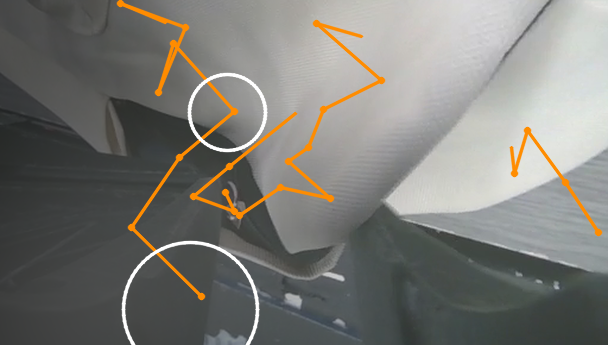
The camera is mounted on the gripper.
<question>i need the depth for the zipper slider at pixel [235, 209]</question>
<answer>Approximately 19.0 cm.</answer>
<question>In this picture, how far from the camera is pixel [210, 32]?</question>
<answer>Somewhere near 16.7 cm.</answer>
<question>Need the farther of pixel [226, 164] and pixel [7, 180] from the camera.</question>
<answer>It's pixel [226, 164].</answer>
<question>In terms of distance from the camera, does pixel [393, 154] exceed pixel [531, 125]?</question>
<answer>no</answer>
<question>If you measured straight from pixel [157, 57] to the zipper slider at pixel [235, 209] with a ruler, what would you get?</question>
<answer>My estimate is 6.4 cm.</answer>
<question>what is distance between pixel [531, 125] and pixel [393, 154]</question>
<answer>Somewhere around 7.3 cm.</answer>
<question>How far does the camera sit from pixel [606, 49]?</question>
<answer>Depth: 14.3 cm.</answer>
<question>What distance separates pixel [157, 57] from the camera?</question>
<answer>Approximately 18.9 cm.</answer>
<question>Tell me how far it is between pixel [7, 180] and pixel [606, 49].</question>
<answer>About 17.9 cm, straight-line.</answer>
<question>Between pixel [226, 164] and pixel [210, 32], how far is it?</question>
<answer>Straight line: 5.4 cm.</answer>
